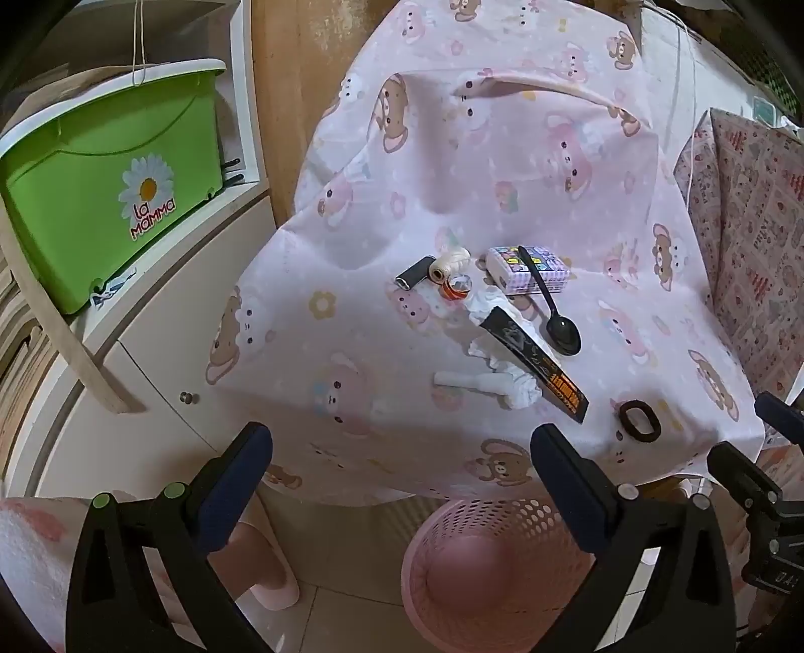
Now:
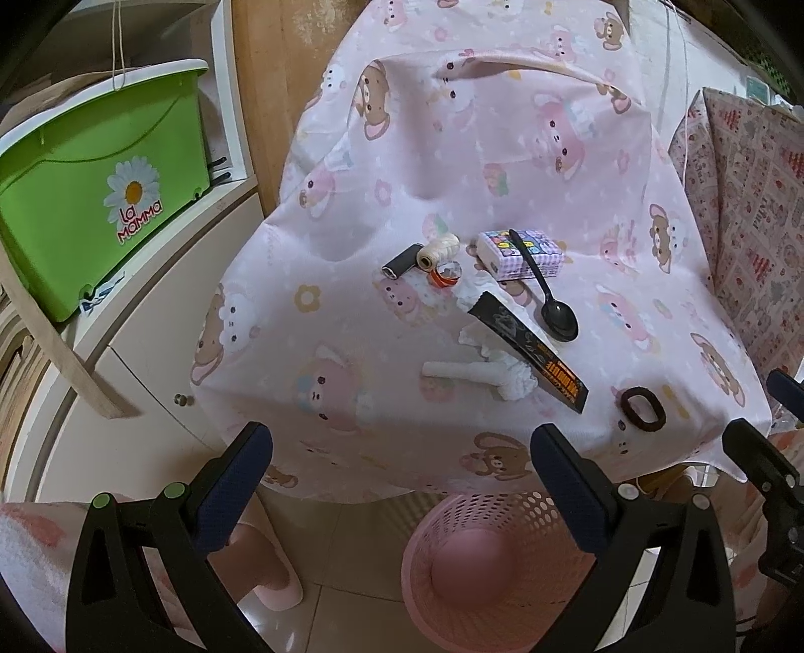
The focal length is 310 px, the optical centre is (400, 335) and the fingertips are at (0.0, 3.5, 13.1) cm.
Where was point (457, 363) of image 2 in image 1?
[467, 373]
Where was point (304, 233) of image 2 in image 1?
[320, 241]
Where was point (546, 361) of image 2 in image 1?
[550, 374]
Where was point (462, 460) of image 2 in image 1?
[467, 465]
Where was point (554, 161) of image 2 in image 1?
[563, 181]
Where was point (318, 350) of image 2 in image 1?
[333, 356]
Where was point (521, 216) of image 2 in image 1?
[528, 232]
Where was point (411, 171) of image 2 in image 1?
[425, 185]
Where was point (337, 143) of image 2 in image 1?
[356, 155]
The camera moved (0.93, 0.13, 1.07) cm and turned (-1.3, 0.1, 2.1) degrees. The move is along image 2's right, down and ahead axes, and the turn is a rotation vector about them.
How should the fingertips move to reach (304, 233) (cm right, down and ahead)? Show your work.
In image 1: (320, 241)
Lens distortion: too large to triangulate
Depth ~ 26.9 cm
Right of the camera ~ -9.0 cm
Down from the camera ~ -9.5 cm
From the fingertips = (right, down, depth) - fingertips = (-9.0, -9.5, 26.9) - (0.0, 3.5, 13.1) = (-9.0, -13.0, 13.8) cm
Between the fingers? no
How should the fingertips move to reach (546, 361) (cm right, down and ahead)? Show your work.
In image 1: (550, 374)
Lens distortion: small
Corrected for the turn = (550, 374) rotated by (1.3, -0.1, -2.1) degrees = (550, 361)
Shift in x = 550 - 546 = 4 px, too small to triangulate
Depth ~ 17.8 cm
Right of the camera ~ 9.2 cm
Down from the camera ~ 1.7 cm
From the fingertips = (right, down, depth) - fingertips = (9.2, 1.7, 17.8) - (0.0, 3.5, 13.1) = (9.2, -1.8, 4.7) cm
Between the fingers? no
